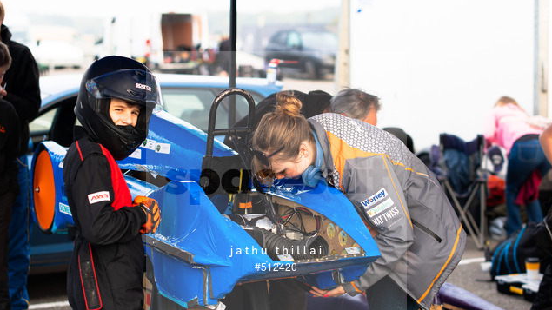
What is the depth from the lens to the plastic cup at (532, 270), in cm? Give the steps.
Opposite edges: (532, 257), (533, 280)
True size across the view ~ 19.0 cm
Apparent size = sqrt((533 - 532)**2 + (280 - 257)**2) = 23 px
Focal length ~ 760 px
Depth = focal length * true size / apparent size = 760 * 19.0 / 23 = 627.8 cm
